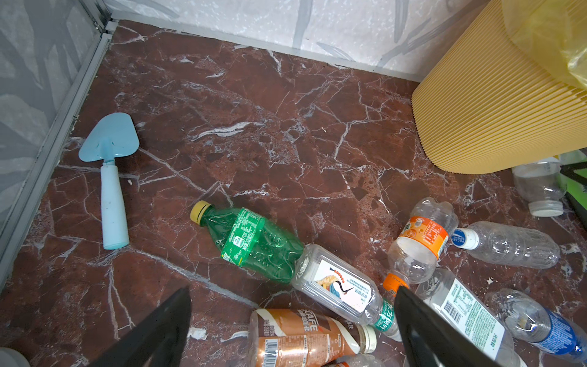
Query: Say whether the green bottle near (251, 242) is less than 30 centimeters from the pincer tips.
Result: yes
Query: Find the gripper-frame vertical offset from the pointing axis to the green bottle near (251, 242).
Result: down 10.0 centimeters
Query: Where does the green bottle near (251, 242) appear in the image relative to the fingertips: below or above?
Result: above
